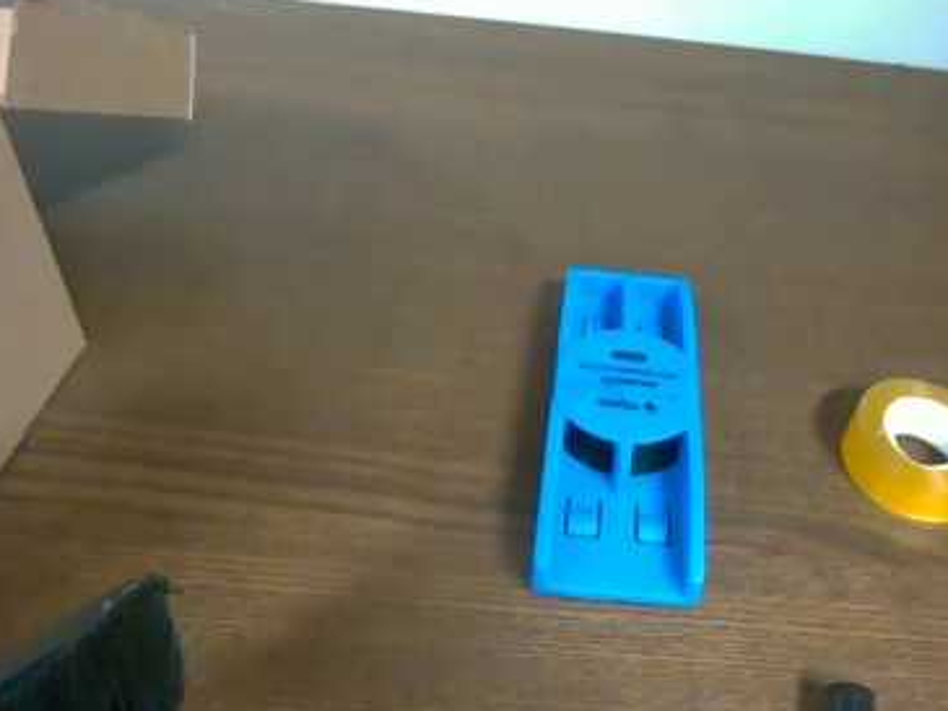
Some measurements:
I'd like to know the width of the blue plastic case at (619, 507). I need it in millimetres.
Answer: 52 millimetres.
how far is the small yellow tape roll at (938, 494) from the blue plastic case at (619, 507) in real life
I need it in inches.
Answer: 4 inches.
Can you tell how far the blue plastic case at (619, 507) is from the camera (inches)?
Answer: 11 inches.
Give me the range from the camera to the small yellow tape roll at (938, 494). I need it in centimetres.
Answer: 29 centimetres.
